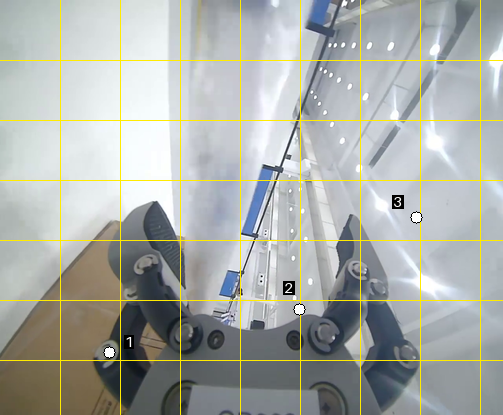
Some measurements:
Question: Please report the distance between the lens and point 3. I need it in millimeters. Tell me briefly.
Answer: Point 3 sits about 4220 millimetres away.

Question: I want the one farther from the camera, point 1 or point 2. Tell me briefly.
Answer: I think point 2.

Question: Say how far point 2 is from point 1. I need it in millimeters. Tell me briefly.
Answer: About 7169 millimetres.

